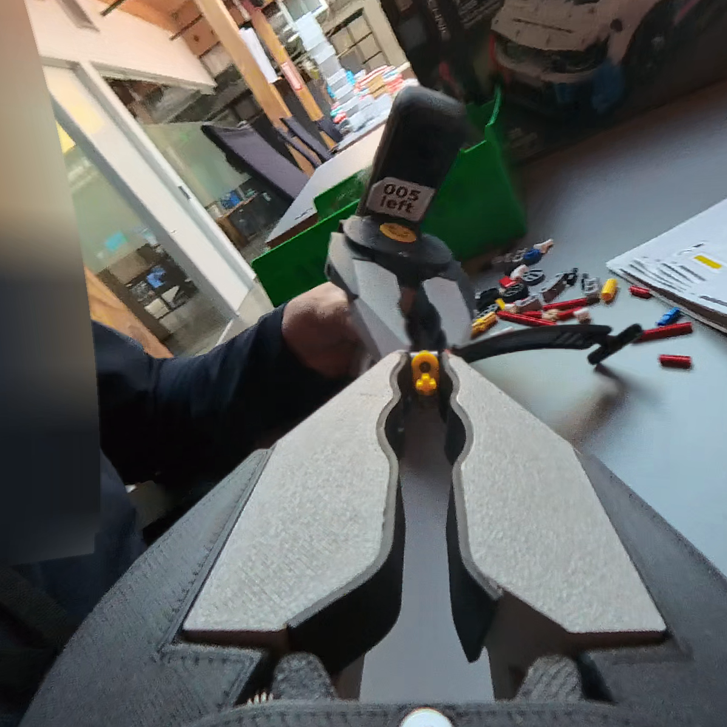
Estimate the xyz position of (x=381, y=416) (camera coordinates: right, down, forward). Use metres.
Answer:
(0.004, 0.012, 0.105)

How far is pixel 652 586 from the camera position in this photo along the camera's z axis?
0.206 feet

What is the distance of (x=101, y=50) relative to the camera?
17.368ft

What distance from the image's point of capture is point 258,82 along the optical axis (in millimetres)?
4910

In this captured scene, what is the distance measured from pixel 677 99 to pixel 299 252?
445mm

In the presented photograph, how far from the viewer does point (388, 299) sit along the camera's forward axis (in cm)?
27.3

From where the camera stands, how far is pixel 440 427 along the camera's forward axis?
298 millimetres

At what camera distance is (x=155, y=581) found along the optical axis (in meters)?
0.072

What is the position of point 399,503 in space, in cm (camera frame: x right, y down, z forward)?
(0.7, 2.6, 8.8)

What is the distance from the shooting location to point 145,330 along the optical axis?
3.436 ft

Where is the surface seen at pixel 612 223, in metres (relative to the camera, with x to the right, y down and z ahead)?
(0.203, -0.111, 0.385)

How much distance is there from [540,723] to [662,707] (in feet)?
0.053

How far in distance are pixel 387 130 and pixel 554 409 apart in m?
0.192

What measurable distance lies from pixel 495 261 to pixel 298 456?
1.241 feet

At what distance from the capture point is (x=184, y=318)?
510.1cm

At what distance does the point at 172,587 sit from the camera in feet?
0.232

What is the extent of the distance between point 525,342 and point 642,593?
180mm
